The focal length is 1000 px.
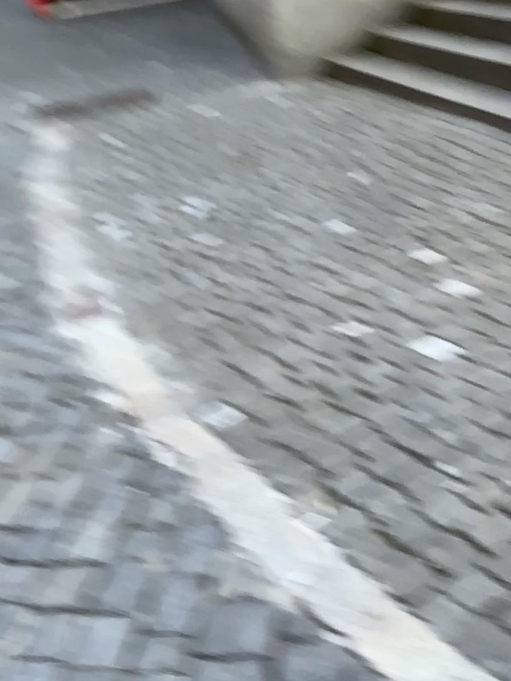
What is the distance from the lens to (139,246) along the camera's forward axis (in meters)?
4.18

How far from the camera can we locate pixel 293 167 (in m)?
4.63

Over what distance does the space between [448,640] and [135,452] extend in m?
1.13

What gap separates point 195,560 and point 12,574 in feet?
1.37

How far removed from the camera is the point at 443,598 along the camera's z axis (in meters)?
2.00

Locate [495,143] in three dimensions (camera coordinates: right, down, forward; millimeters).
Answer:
(1148, -941, 4746)

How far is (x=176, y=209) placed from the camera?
441 cm

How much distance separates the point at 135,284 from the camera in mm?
3867

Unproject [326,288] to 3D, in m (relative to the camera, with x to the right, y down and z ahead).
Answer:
(0.25, -0.18, 3.53)

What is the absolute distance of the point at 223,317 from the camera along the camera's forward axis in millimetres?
3478

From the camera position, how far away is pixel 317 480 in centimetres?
246

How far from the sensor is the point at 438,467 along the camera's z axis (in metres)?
2.40

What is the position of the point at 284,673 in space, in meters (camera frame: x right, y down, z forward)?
(0.06, 0.62, 1.91)

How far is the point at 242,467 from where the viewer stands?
8.46 ft

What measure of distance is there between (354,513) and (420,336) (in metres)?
0.88
